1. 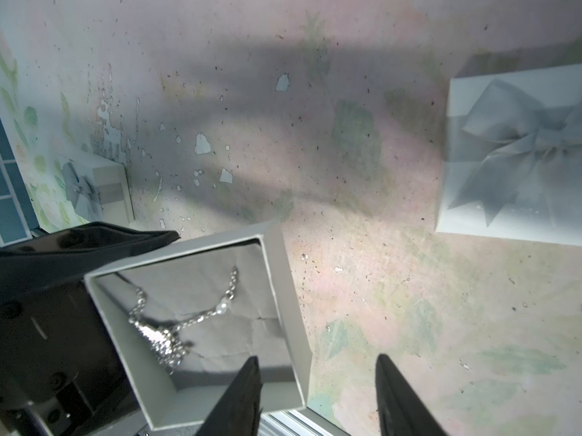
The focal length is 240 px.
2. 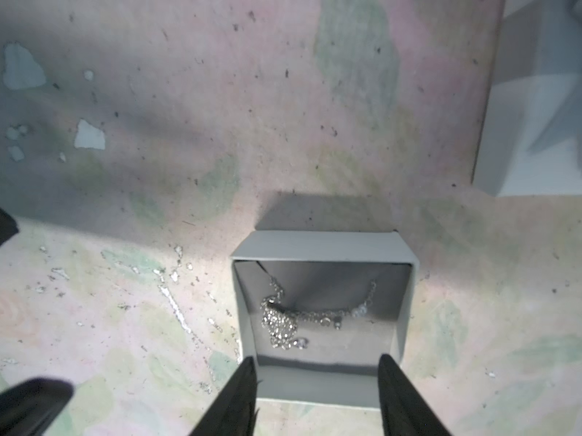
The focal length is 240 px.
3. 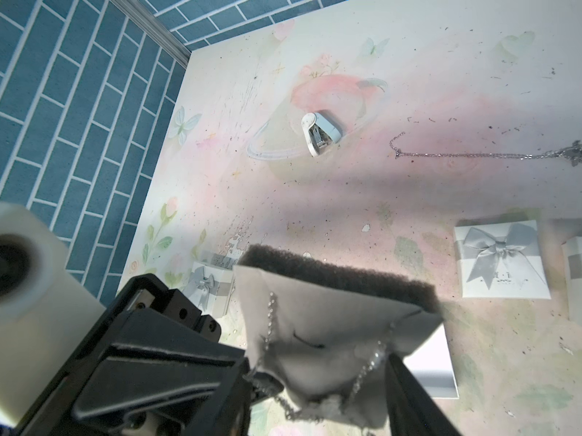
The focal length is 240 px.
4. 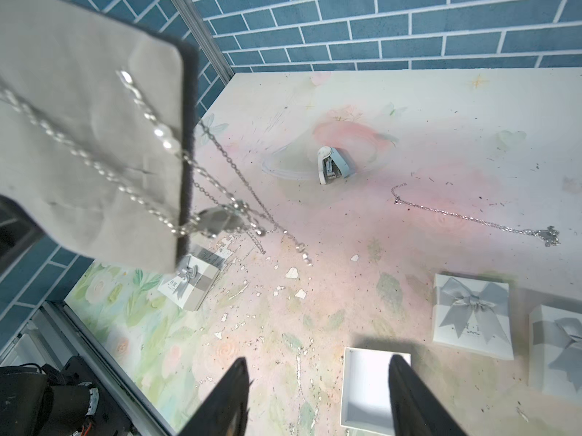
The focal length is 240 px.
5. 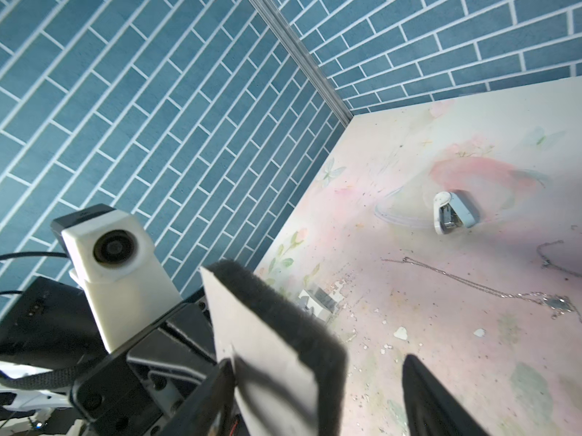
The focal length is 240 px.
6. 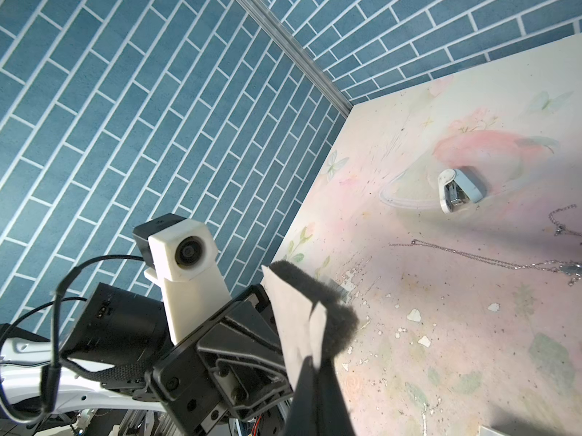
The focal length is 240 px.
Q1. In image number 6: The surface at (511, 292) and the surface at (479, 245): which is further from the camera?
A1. the surface at (479, 245)

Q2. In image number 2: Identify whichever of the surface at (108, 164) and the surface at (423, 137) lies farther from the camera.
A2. the surface at (108, 164)

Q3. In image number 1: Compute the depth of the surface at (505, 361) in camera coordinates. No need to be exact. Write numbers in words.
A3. one hundred fifty-two millimetres

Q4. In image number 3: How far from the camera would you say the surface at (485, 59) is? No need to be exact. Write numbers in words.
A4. three hundred seventeen millimetres

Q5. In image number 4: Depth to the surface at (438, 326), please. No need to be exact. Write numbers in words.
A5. two hundred sixty-one millimetres

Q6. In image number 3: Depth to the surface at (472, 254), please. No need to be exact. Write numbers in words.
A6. two hundred fifty-three millimetres

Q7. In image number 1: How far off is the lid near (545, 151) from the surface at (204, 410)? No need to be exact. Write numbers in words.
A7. one hundred eighty-nine millimetres

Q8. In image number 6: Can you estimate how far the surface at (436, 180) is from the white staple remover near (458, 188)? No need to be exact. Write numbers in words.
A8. sixty-seven millimetres

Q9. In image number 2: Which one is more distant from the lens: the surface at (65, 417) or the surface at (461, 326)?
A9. the surface at (65, 417)

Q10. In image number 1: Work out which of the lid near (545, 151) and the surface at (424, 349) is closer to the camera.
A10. the lid near (545, 151)

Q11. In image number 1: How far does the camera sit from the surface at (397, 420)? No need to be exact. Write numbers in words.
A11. sixty-six millimetres

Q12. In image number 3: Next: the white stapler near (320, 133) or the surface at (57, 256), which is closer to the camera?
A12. the surface at (57, 256)

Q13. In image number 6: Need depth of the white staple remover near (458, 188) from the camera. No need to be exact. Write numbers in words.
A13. three hundred fifty-three millimetres

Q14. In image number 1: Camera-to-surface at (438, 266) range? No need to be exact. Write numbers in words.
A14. one hundred fifty-eight millimetres

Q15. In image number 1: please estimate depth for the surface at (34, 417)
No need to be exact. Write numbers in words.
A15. one hundred twenty-one millimetres

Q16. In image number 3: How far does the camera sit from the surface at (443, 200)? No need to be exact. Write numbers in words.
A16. two hundred ninety-nine millimetres

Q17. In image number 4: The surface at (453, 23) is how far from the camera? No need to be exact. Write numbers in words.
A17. four hundred twenty-six millimetres

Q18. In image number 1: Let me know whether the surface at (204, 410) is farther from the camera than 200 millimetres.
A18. no

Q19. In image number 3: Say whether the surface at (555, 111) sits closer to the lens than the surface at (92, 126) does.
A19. yes

